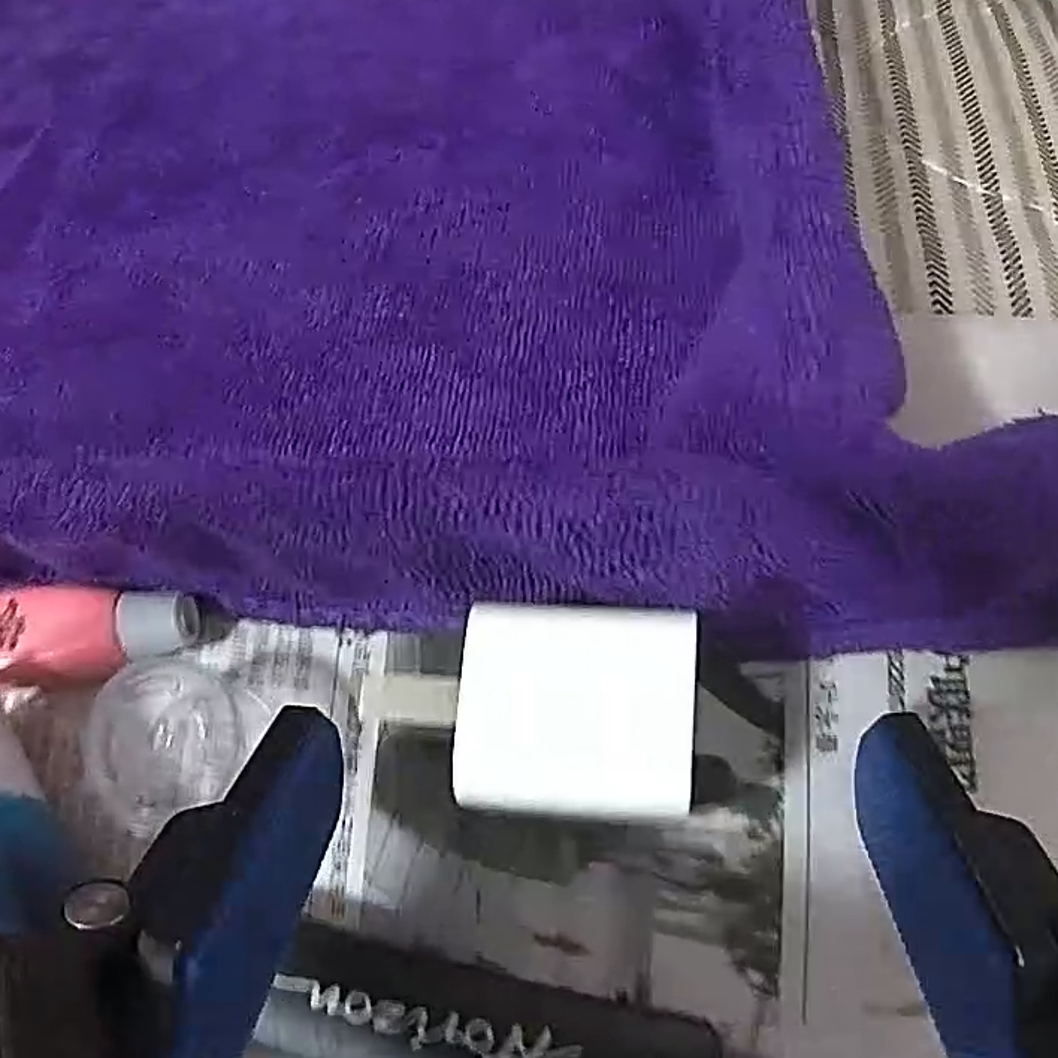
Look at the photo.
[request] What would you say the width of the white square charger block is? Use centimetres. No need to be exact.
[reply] 3 cm
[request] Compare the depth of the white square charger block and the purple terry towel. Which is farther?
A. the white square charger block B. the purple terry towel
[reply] B
